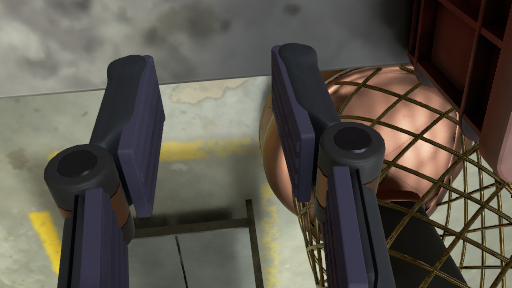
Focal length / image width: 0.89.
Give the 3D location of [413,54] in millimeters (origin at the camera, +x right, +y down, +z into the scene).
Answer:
(97, -55, 280)

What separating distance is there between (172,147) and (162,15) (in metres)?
1.072

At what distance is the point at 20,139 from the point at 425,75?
1238 millimetres

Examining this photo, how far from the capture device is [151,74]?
133 millimetres

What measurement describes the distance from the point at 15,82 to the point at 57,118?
3.346ft

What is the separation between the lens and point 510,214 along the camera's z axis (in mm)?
1641

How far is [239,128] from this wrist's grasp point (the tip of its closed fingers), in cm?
117.0

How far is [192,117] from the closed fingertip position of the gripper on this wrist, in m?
1.146

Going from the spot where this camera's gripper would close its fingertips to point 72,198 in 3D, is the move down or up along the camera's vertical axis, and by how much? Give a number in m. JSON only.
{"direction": "down", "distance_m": 0.022}

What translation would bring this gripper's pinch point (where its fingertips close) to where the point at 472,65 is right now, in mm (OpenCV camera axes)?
(111, -26, 73)

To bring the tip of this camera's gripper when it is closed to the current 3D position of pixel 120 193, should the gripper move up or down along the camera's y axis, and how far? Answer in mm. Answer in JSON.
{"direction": "down", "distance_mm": 22}

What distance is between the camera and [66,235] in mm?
96

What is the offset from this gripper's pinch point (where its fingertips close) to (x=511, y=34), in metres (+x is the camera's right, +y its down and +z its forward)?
(0.110, -0.032, 0.041)

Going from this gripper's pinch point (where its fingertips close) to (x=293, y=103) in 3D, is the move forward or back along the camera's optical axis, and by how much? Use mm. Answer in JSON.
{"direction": "back", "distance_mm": 19}

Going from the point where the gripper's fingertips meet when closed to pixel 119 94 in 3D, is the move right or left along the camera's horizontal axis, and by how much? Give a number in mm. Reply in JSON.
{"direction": "left", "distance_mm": 25}

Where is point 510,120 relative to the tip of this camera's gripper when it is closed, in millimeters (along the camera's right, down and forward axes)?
(116, 1, 51)

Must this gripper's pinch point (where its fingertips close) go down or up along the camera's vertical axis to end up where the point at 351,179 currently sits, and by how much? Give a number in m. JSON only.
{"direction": "down", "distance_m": 0.018}

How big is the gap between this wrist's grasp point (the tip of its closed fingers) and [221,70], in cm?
16.1

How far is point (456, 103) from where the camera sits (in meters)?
0.232

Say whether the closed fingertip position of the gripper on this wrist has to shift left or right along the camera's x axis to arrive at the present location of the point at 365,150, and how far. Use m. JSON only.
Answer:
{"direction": "right", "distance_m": 0.036}
